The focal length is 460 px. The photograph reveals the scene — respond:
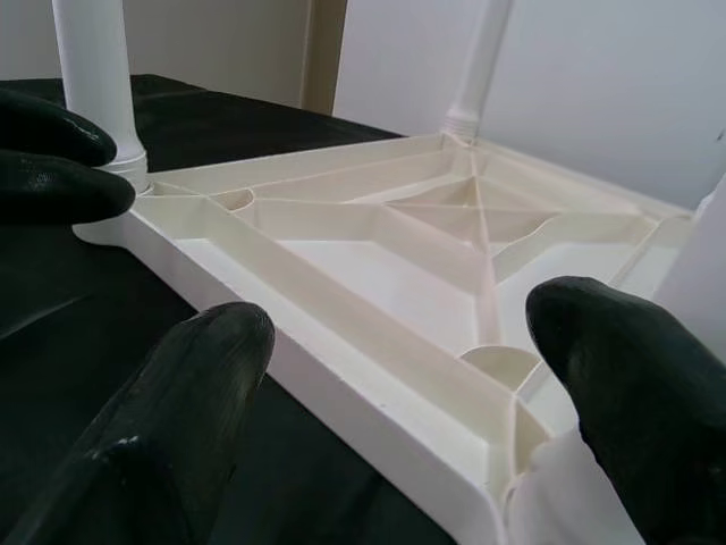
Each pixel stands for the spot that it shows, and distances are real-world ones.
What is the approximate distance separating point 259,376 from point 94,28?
0.673 ft

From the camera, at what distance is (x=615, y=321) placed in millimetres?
75

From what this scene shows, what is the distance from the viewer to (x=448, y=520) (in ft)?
0.440

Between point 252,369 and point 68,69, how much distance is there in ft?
0.691

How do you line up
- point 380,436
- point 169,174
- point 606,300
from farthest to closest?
point 169,174 > point 380,436 > point 606,300

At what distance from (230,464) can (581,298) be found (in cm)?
7.0

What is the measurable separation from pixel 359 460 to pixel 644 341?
110mm

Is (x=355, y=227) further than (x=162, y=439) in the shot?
Yes

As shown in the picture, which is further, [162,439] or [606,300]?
[606,300]

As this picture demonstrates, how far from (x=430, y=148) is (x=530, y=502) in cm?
40.9

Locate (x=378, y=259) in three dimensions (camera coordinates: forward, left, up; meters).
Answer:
(0.272, -0.009, 0.005)

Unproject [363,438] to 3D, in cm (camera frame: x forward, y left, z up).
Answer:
(15.1, 0.0, -5.7)

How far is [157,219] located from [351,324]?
0.121m

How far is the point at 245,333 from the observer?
0.278ft

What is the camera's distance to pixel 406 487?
0.470 ft

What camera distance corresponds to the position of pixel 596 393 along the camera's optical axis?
7.8 cm

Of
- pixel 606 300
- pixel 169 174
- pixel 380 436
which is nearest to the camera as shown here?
pixel 606 300

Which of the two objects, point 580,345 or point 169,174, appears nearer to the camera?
point 580,345

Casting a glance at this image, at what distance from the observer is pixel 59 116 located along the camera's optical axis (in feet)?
0.561

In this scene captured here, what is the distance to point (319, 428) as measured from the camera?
0.532 ft

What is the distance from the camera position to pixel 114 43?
219 mm

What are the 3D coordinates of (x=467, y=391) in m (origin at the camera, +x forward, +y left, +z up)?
(0.164, -0.037, -0.044)

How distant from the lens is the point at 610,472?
7.6cm
